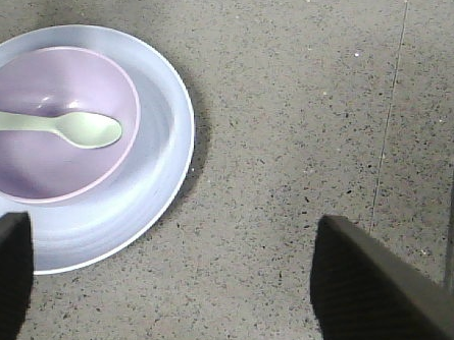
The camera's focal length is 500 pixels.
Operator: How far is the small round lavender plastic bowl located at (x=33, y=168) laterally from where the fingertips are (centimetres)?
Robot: left by 11.2
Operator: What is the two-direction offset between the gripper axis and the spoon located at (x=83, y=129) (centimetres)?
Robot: left by 7.3 / down by 8.0
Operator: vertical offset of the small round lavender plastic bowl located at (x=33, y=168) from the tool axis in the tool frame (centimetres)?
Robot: down by 10.8
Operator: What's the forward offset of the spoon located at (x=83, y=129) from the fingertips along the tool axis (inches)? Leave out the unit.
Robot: 10.9
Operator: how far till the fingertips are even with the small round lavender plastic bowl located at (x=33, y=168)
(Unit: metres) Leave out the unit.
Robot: 0.263
